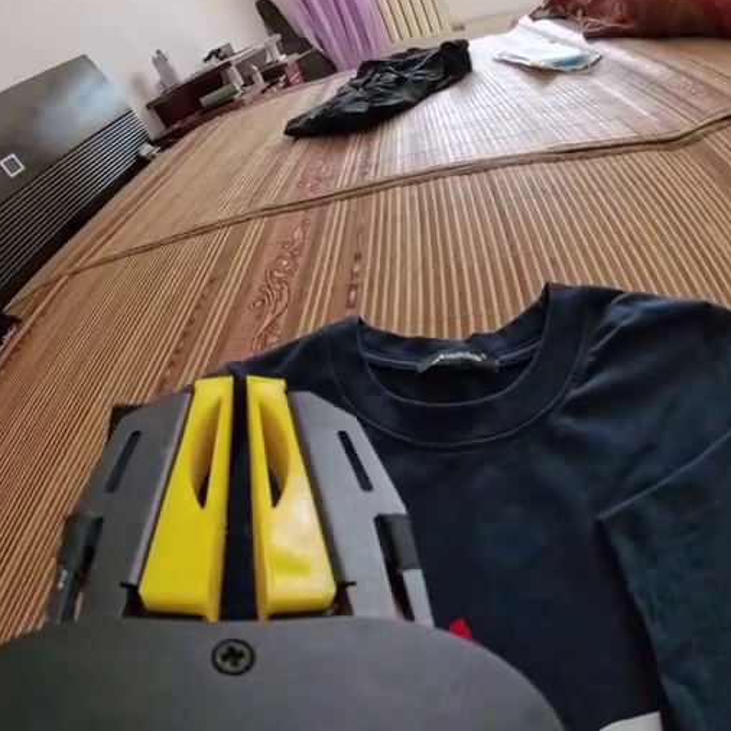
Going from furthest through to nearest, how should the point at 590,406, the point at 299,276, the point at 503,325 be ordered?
1. the point at 299,276
2. the point at 503,325
3. the point at 590,406

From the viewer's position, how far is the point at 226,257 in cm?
54.6

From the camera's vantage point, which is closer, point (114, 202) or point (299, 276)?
point (299, 276)

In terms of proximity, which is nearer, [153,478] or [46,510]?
[153,478]

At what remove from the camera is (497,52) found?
91.4 centimetres

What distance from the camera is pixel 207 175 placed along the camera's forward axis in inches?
35.26

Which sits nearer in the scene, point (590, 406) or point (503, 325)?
point (590, 406)

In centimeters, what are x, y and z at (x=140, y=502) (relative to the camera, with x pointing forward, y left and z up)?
(6.6, 4.0, -2.7)

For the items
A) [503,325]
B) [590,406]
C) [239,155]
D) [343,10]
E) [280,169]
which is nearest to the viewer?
[590,406]

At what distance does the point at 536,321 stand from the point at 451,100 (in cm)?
63.5

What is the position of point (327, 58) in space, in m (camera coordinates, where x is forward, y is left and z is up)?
(3.195, 0.166, 2.855)

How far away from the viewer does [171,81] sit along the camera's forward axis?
1.696 metres

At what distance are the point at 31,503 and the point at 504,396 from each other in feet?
1.601

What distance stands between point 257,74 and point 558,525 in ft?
8.038

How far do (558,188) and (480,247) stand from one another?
14.1 cm

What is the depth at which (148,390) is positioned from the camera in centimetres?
41.4

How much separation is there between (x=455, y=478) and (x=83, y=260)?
93.4 centimetres

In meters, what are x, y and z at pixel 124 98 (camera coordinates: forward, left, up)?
(1.435, 1.066, 1.291)

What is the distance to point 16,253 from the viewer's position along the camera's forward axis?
3.225 ft

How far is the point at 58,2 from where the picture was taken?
104.6cm

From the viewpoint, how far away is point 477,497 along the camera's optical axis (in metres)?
0.264

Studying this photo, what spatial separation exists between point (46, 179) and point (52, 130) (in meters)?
0.238

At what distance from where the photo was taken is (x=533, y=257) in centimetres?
38.2
